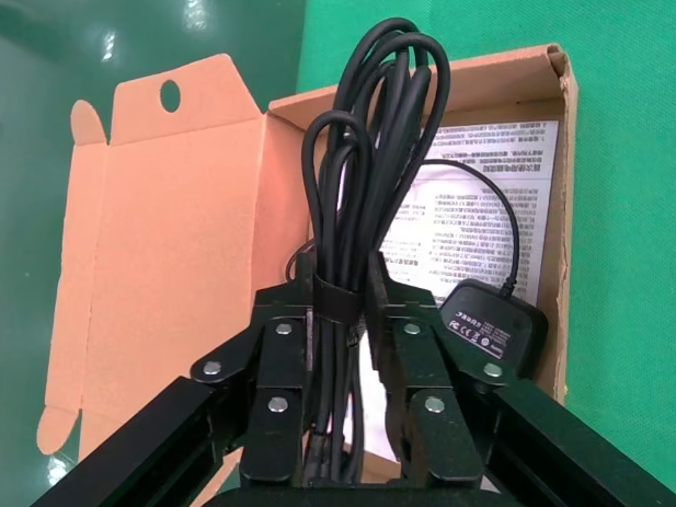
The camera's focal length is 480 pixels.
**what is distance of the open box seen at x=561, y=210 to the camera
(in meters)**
0.222 meters

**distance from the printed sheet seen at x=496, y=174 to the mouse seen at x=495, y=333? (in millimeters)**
85 millimeters

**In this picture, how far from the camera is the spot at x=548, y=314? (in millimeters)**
235 millimeters

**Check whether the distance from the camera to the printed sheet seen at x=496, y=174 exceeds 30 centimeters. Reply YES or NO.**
NO

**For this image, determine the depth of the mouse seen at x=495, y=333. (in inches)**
9.2 inches

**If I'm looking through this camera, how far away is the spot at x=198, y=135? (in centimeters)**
34.0 centimeters

